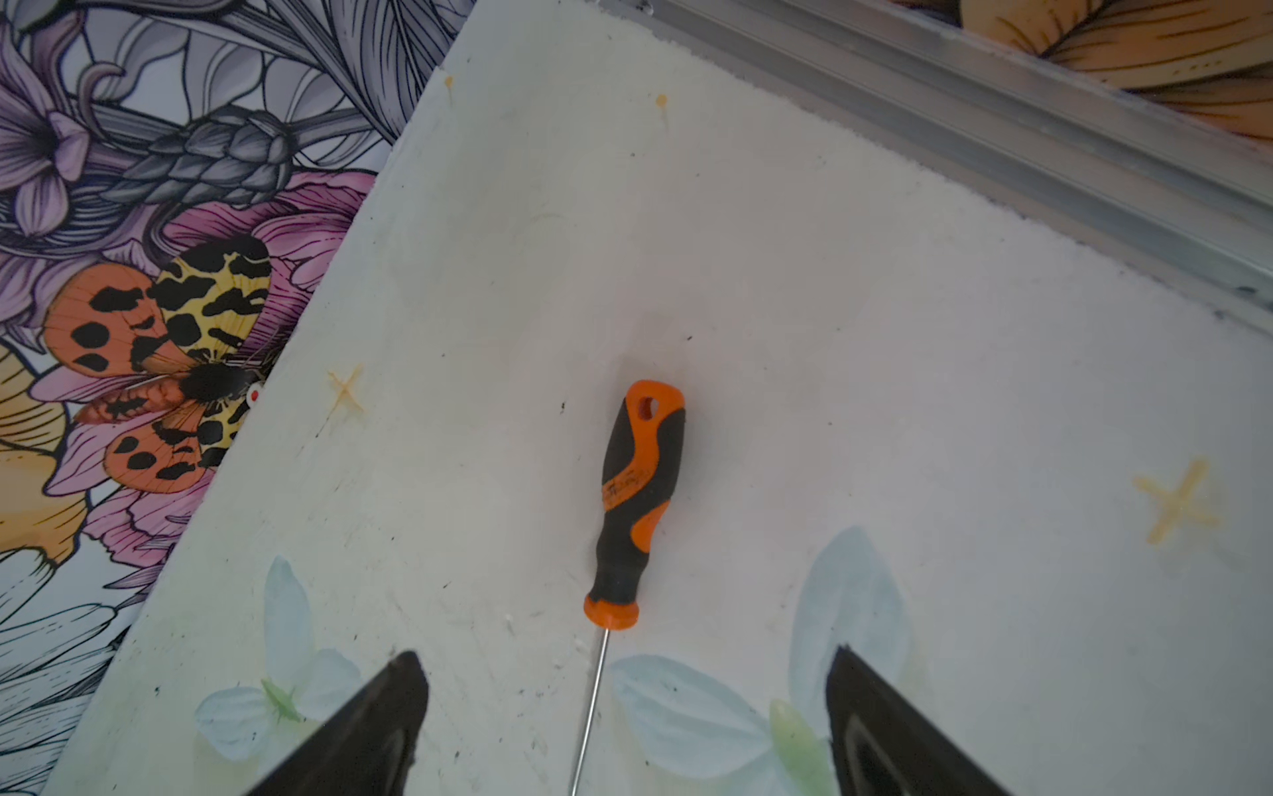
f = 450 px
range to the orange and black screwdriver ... 0.144 metres
